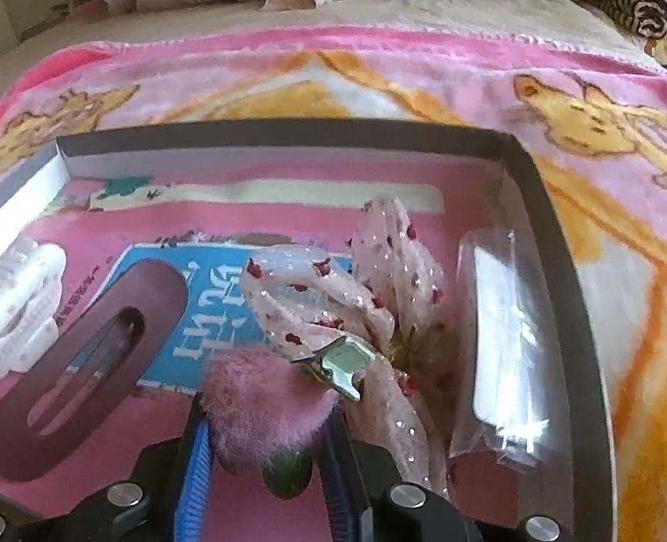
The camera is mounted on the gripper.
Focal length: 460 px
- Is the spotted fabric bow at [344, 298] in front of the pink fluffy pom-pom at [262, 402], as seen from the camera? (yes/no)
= no
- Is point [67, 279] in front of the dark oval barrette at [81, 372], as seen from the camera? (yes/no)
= no
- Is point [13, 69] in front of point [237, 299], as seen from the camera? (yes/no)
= no
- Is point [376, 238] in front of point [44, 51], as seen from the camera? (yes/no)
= yes
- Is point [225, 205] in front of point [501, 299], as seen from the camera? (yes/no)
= no
